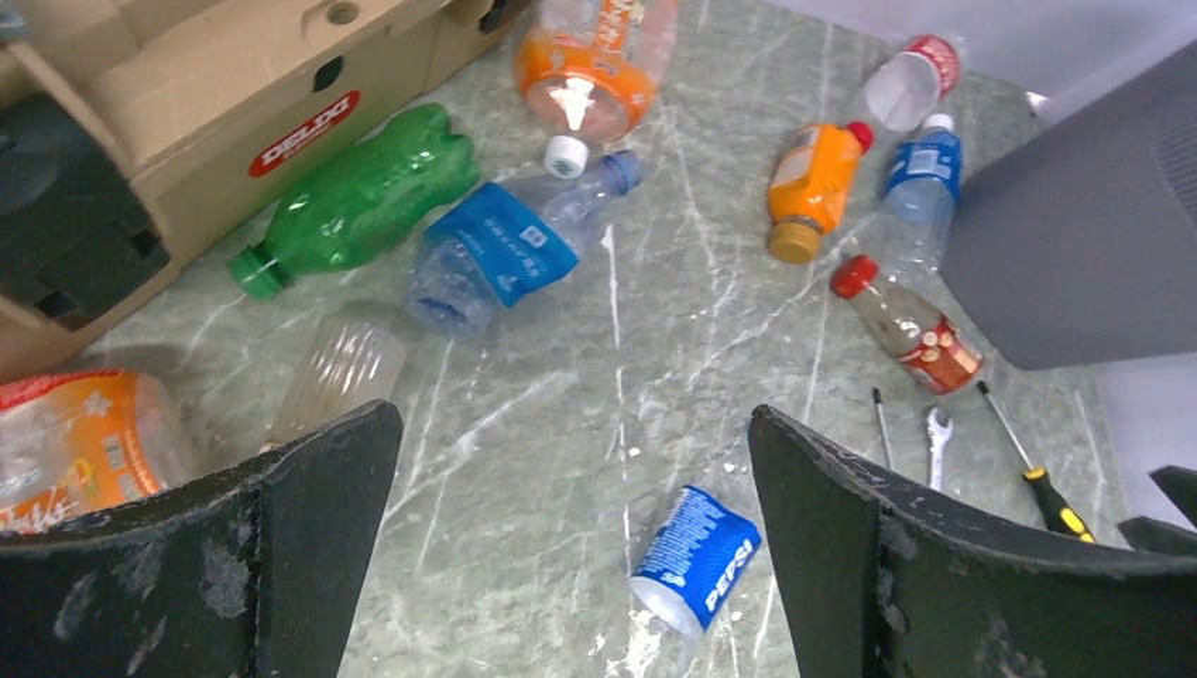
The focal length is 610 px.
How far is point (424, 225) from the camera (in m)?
0.417
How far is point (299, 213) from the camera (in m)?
0.345
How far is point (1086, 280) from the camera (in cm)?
51.5
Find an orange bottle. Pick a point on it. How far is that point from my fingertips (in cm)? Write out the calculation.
Where the fingertips would meet: pixel (572, 414), depth ≈ 14.9 cm
Orange bottle: pixel (816, 168), depth ≈ 51.2 cm
Forward = object depth − fingertip depth = 51.2 − 14.9 = 36.3 cm
Right of the fingertips ≈ 19.1 cm
Down from the fingertips ≈ -16.4 cm
Total distance = √(forward² + right² + down²) = √(36.3² + 19.1² + (-16.4)²) = 44.2 cm
